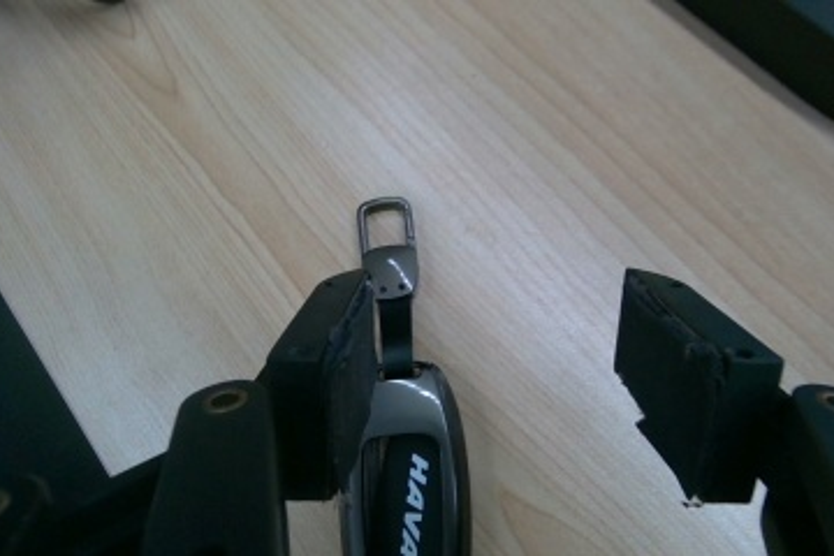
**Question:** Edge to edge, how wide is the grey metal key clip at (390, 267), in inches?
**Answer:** 0.8 inches

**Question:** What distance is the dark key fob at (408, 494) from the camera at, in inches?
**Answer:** 6.3 inches

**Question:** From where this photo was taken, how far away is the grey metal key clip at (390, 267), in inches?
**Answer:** 7.3 inches

